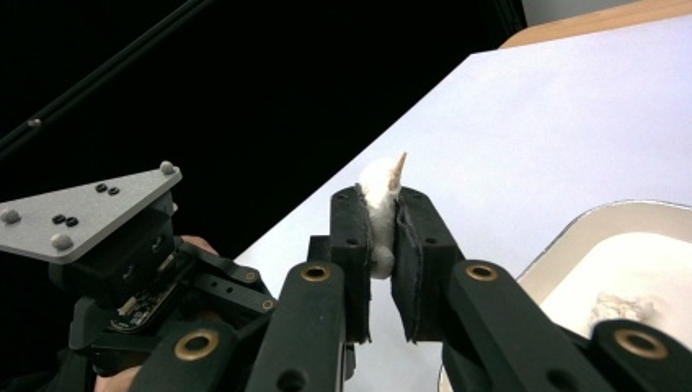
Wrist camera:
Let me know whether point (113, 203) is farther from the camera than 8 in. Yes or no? no
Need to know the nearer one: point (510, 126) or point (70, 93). point (510, 126)
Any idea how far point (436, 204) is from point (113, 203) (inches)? 9.6 in
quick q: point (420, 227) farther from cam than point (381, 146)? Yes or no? no
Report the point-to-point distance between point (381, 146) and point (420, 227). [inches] 16.1 in
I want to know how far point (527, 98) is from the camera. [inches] 14.0 in
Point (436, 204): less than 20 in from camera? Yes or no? yes
